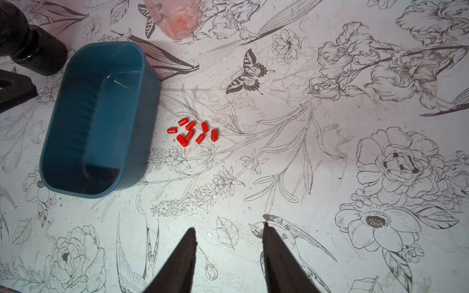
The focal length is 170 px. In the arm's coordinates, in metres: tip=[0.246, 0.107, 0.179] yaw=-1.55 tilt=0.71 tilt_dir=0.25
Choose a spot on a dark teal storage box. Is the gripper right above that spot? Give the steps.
Dark teal storage box: pixel (100, 132)
Spot straight below the gripper: (252, 203)
Error right in the picture ~ -0.308 m
Error up in the picture ~ 0.123 m
Picture right, in the arm's axes = (cos(yaw), sin(yaw)) = (cos(-1.55), sin(-1.55)) = (0.021, -1.000)
Picture up, in the arm's axes = (-sin(yaw), cos(yaw)) = (1.000, 0.021)
Move = error right * picture right + error up * picture up = -0.308 * (0.021, -1.000) + 0.123 * (1.000, 0.021) = (0.117, 0.311) m
Target = tip + move = (0.246, 0.107) + (0.117, 0.311) = (0.363, 0.418) m
Distance to move = sqrt(0.117**2 + 0.311**2) = 0.332 m
Lined up (within 0.02 m)? 0.332 >= 0.02, so no
